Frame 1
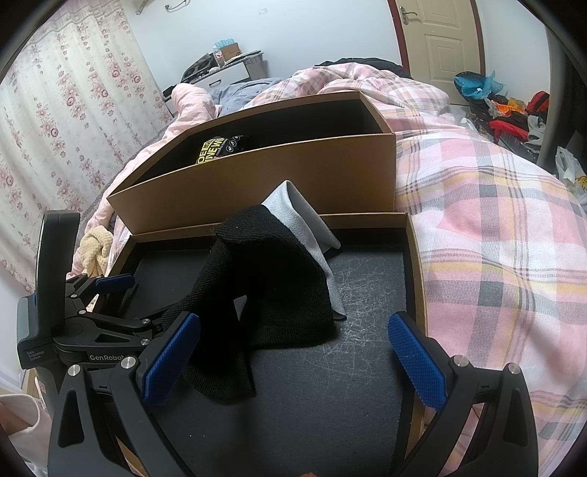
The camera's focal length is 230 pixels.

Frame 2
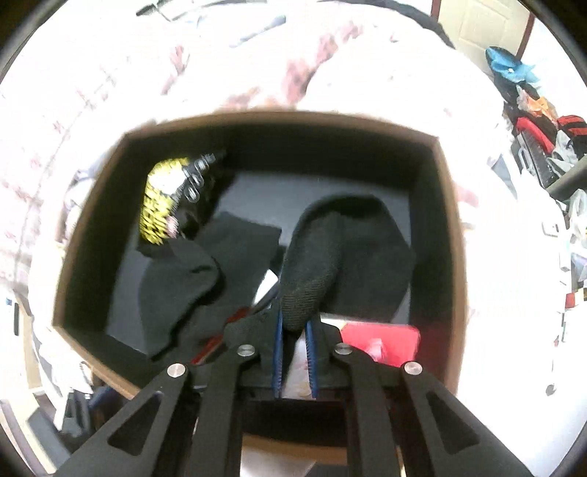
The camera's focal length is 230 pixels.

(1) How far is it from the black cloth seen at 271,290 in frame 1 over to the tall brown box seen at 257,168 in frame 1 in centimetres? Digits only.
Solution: 9
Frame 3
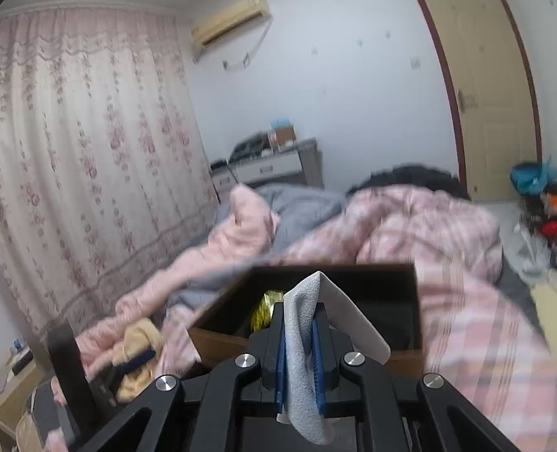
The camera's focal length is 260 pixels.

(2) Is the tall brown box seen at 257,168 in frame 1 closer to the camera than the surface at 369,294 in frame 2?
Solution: Nope
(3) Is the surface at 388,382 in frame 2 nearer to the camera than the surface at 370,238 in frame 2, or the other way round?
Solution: surface at 388,382 in frame 2
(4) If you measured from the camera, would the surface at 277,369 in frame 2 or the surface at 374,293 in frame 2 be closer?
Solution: surface at 277,369 in frame 2
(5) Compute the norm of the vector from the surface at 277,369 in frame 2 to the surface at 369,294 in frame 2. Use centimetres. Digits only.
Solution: 9
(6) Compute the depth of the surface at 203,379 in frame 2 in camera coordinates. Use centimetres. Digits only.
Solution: 6
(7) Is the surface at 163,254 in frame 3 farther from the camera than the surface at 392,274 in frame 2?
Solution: Yep
